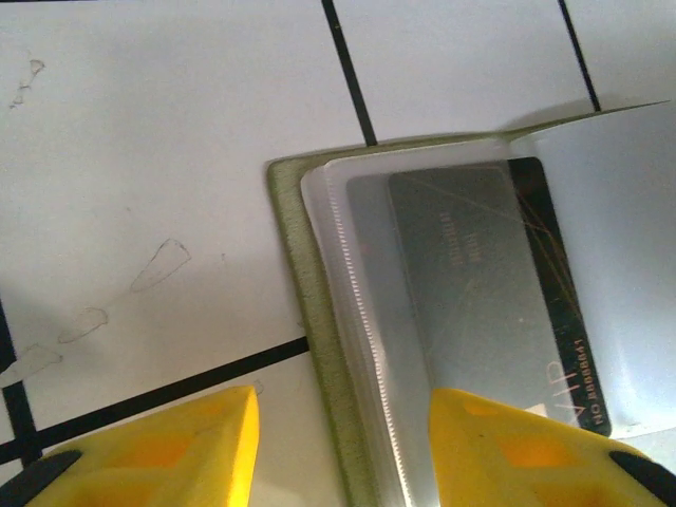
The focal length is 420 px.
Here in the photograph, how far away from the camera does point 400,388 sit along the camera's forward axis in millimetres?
107

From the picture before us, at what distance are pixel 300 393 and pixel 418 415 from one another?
0.101ft

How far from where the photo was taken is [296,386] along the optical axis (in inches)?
4.18

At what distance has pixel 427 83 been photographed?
13.4 centimetres

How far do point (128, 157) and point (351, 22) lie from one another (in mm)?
78

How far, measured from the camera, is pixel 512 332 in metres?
0.118

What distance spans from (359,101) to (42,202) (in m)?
0.086

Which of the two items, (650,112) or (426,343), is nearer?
(426,343)

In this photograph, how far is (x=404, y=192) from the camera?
0.375ft

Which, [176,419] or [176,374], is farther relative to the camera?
[176,374]

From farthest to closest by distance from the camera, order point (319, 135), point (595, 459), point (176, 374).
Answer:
point (319, 135)
point (176, 374)
point (595, 459)

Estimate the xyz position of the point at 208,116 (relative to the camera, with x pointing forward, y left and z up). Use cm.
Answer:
(10.9, 3.3, 3.6)

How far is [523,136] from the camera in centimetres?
13.6

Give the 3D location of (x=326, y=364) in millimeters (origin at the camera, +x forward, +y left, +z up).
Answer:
(108, 2, -28)

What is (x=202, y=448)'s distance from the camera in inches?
2.56

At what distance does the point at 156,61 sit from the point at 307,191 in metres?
0.051

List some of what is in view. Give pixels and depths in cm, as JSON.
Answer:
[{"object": "dark card", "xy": [475, 275], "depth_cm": 11.6}]

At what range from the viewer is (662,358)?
0.444ft
